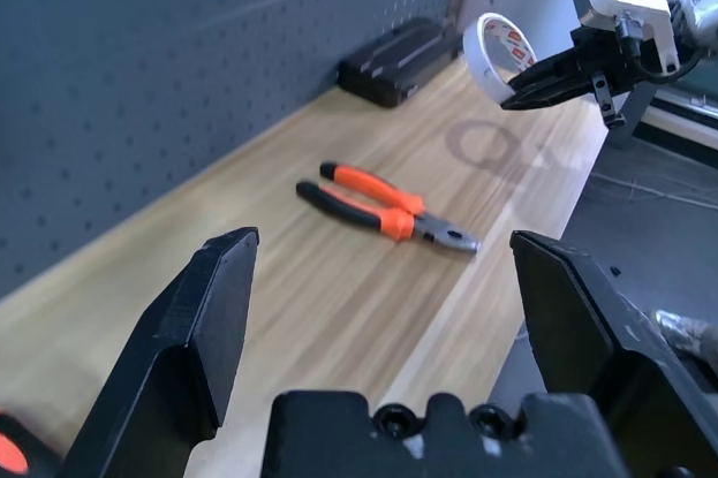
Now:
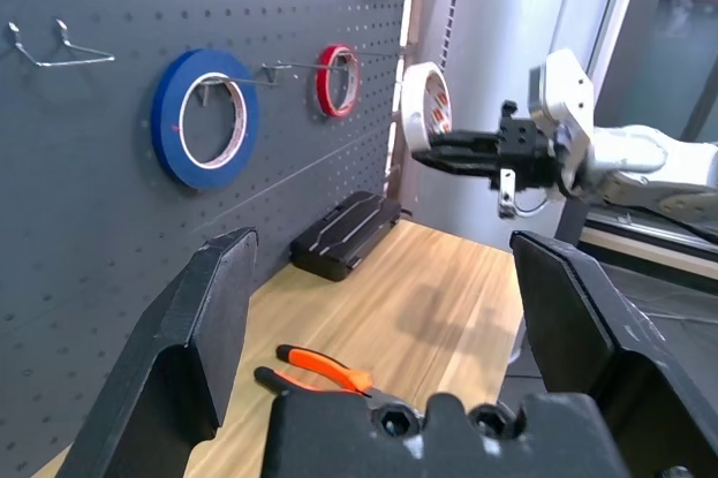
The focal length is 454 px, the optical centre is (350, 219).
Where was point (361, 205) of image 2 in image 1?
[420, 32]
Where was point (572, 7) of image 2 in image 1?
out of view
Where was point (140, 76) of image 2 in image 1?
out of view
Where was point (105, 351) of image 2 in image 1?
[137, 138]
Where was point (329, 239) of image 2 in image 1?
[383, 60]
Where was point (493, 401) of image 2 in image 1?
[558, 238]
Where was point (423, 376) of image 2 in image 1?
[483, 205]
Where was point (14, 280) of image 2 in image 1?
[21, 16]
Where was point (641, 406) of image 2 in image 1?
on the gripper
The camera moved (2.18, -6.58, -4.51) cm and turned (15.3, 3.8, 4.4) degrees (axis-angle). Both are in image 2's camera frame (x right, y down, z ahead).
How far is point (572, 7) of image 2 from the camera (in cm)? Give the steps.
Same point in image 1: out of view, so can't triangulate
Depth ≈ 85.1 cm
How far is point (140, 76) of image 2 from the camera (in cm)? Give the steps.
Same point in image 1: out of view, so can't triangulate
Depth ≈ 32.2 cm
